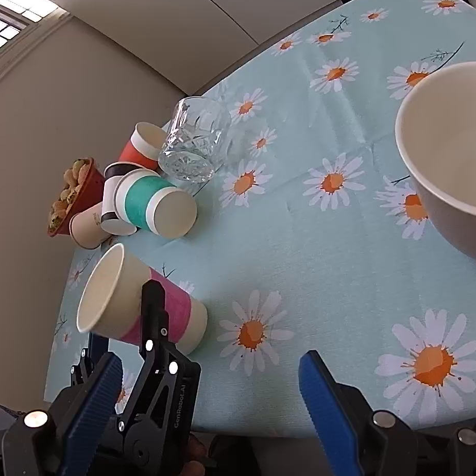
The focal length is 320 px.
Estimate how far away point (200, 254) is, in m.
0.32
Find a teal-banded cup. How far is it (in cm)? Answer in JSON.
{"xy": [147, 200], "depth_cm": 32.5}
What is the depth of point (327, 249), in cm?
21.2
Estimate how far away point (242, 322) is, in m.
0.25
